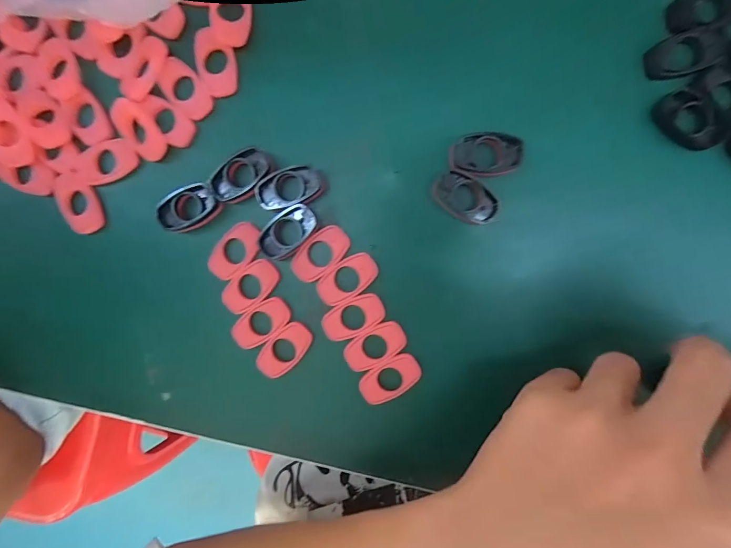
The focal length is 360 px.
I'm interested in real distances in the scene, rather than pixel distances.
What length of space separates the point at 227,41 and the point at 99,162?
0.09 meters

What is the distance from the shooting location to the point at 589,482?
0.400 ft

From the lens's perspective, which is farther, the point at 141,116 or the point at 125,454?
the point at 125,454

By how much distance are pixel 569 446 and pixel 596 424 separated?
1.2cm

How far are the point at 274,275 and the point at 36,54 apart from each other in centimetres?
16.4

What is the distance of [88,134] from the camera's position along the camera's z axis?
186 millimetres

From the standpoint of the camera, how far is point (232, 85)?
182mm

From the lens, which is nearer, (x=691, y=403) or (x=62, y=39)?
(x=691, y=403)

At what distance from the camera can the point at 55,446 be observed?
1.497ft

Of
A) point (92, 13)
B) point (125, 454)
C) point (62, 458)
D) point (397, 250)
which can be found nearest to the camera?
point (92, 13)

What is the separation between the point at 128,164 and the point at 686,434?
262mm

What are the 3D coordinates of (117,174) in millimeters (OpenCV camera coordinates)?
(-130, -52, 189)

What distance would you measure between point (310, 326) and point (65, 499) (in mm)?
563

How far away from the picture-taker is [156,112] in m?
0.18

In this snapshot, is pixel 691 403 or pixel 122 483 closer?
pixel 691 403

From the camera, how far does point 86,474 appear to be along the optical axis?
0.51 m

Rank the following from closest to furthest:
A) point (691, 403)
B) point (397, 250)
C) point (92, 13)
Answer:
point (691, 403), point (92, 13), point (397, 250)

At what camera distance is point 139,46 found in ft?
0.59

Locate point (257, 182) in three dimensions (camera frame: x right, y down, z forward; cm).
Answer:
(-5.2, -4.5, 17.5)

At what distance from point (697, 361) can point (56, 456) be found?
0.65 metres

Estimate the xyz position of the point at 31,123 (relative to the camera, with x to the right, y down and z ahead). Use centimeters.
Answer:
(-17.0, -7.6, 18.3)

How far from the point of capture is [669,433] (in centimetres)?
11.8

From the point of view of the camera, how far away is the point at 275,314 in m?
0.19
